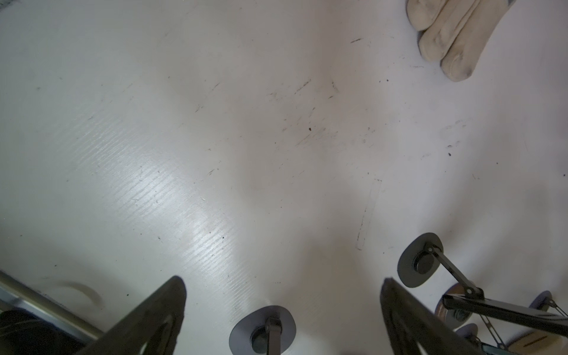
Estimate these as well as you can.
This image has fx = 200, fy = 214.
<question>how far between pixel (403, 199) and pixel (141, 46)
(1) 25.8 in
(2) 12.2 in</question>
<answer>(2) 12.2 in</answer>
<question>how far between pixel (476, 136) and pixel (322, 123)
(1) 5.1 in
(2) 1.6 in
(3) 2.9 in
(4) 9.0 in</question>
<answer>(4) 9.0 in</answer>
<question>how far between pixel (469, 285) and pixel (432, 110)
(1) 1.5 in
(2) 2.6 in
(3) 7.9 in
(4) 4.5 in</question>
<answer>(3) 7.9 in</answer>
<question>Tell which is farther away: pixel (141, 46) or pixel (380, 116).
(1) pixel (141, 46)
(2) pixel (380, 116)</question>
<answer>(2) pixel (380, 116)</answer>
<question>Would you say pixel (476, 136) or pixel (322, 123) is farther from the camera?
(1) pixel (322, 123)
(2) pixel (476, 136)</question>
<answer>(2) pixel (476, 136)</answer>
<question>depth from camera for pixel (432, 110)
(1) 9.3 in
(2) 19.9 in
(3) 4.4 in</question>
<answer>(1) 9.3 in</answer>
<question>What's the distance from my viewpoint to pixel (403, 199)?
(1) 10.1 in
(2) 4.5 in
(3) 6.7 in</question>
<answer>(1) 10.1 in</answer>
<question>Tell me the distance from the viewpoint to pixel (469, 285).
(1) 1.9 in
(2) 4.2 in
(3) 20.2 in
(4) 9.2 in</question>
<answer>(4) 9.2 in</answer>
